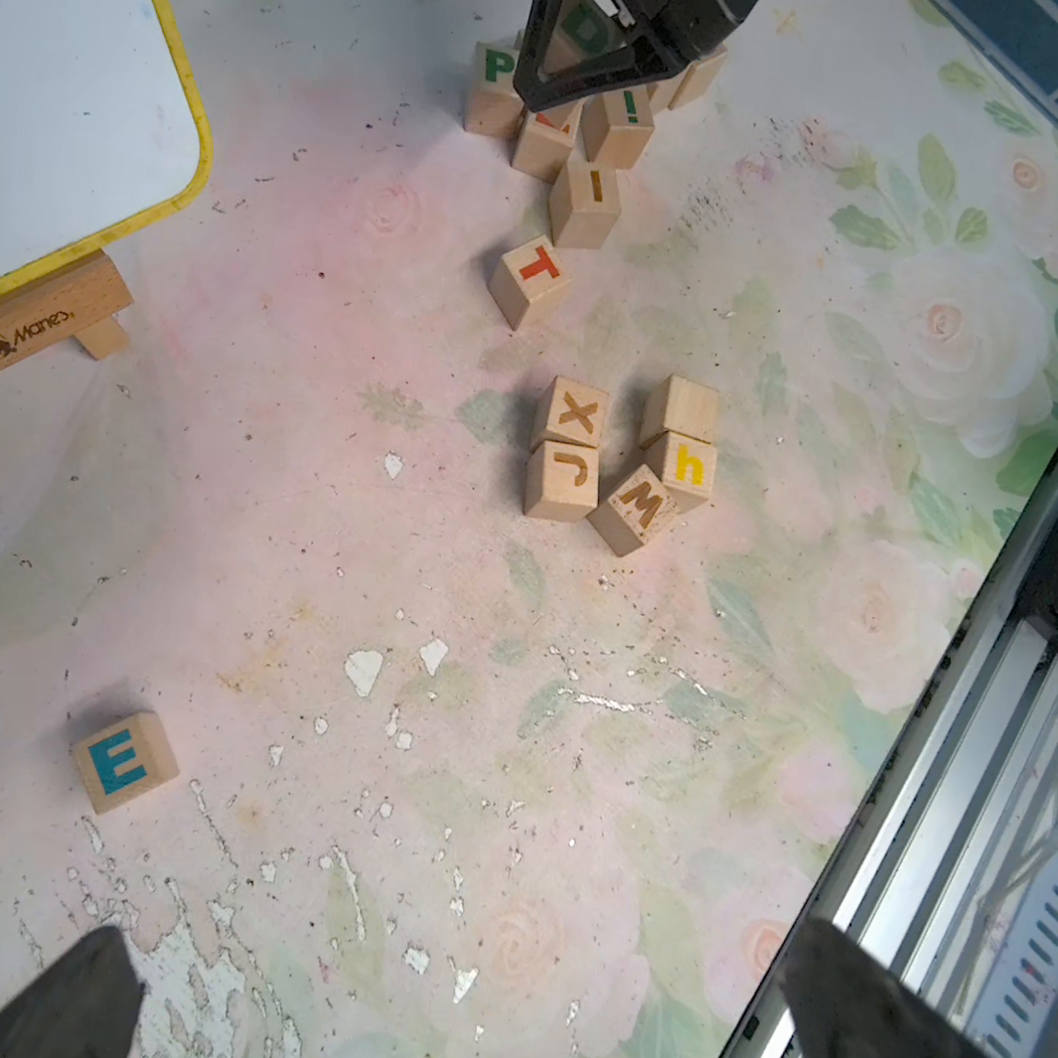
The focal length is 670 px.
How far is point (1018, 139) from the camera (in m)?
0.49
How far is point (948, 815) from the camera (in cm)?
37.2
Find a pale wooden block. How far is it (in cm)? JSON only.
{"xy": [529, 283], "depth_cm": 34.6}
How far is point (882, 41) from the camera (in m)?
0.48
